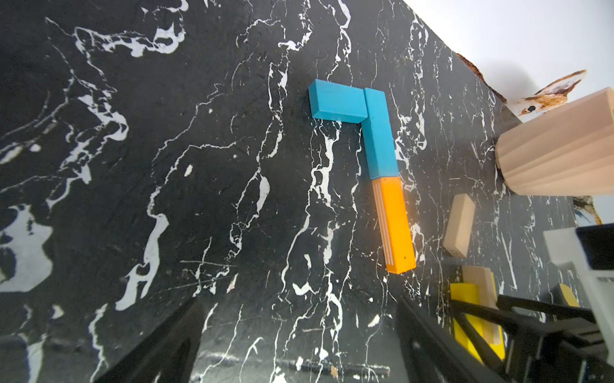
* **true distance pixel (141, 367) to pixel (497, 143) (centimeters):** 51.1
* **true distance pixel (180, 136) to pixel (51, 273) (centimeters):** 9.6
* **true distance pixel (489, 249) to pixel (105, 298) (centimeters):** 42.4
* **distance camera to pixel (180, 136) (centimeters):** 15.0
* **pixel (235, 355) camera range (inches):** 5.6
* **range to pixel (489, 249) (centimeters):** 30.7
